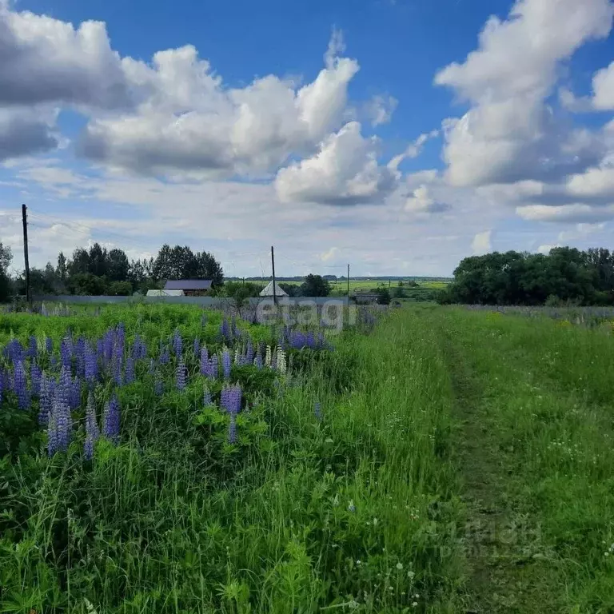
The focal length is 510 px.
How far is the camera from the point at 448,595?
3.28 meters

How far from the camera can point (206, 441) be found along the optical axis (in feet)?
15.1

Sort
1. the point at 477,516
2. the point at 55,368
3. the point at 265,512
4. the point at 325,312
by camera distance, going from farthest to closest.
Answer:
the point at 325,312
the point at 55,368
the point at 477,516
the point at 265,512

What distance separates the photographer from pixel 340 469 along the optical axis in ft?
15.6

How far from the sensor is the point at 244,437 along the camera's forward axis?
14.8ft

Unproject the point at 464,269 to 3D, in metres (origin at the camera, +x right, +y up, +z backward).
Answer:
(20.82, 4.90, -66.94)

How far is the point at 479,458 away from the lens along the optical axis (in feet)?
18.7

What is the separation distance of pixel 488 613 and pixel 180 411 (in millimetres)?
3087

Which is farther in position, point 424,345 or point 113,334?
point 424,345

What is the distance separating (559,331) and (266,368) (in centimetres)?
998

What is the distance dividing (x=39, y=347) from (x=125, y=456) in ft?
11.6

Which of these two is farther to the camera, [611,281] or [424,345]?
[611,281]

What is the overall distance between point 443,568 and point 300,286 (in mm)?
56358

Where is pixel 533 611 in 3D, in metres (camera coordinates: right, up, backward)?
(1.44, -1.94, -3.23)

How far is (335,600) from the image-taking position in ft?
9.64

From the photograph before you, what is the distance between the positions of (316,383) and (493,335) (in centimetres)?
1058

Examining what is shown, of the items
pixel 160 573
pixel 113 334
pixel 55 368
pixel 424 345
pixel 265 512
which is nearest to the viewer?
pixel 160 573

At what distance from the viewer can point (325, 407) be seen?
5.98m

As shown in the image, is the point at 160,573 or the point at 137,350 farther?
the point at 137,350

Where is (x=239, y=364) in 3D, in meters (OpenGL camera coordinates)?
(-0.90, -0.76, -6.73)

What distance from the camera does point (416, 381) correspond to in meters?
7.70

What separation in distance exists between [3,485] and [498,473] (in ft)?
14.7

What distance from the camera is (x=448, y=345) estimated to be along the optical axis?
14852mm
